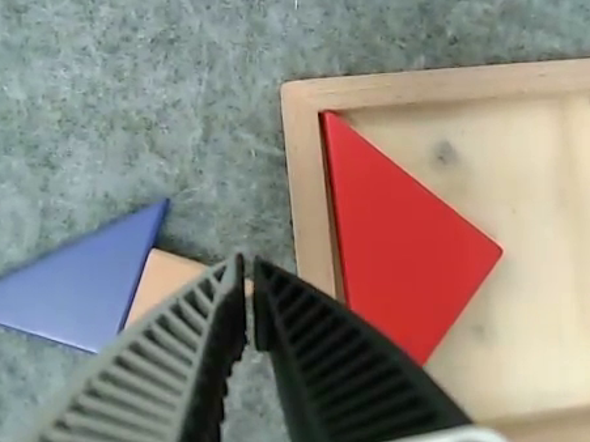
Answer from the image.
[request] Need depth of the spot at pixel <342, 182> from the camera. [cm]
[reply] It's roughly 15.5 cm from the lens.
[request] please estimate depth for the large blue-violet triangle at <66, 284>
[cm]
[reply] The camera is 15.2 cm from the large blue-violet triangle at <66, 284>.
[request] camera to the spot at pixel <317, 17> distance pls
[cm]
[reply] About 16.1 cm.
[request] distance from the red triangle at <399, 245> to the large blue-violet triangle at <66, 284> (cm)?
[reply] My estimate is 8.6 cm.
